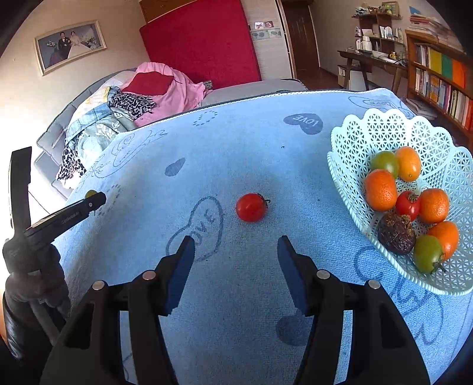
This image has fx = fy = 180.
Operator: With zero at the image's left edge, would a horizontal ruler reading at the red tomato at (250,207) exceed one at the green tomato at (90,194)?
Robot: yes
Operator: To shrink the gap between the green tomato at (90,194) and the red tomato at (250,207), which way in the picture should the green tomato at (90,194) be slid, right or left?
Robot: right
